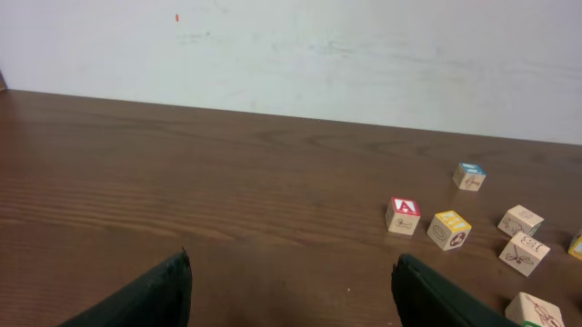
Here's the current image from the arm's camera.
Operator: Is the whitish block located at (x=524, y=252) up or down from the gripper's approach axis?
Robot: Down
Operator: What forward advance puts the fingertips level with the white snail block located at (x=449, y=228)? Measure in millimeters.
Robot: Around 189 millimeters
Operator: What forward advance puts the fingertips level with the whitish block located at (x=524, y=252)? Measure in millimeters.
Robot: Around 166 millimeters
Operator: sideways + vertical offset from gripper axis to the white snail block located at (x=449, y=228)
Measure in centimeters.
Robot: 17.2 centimeters to the right / 13.3 centimeters down
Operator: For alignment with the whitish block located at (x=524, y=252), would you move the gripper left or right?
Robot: Right
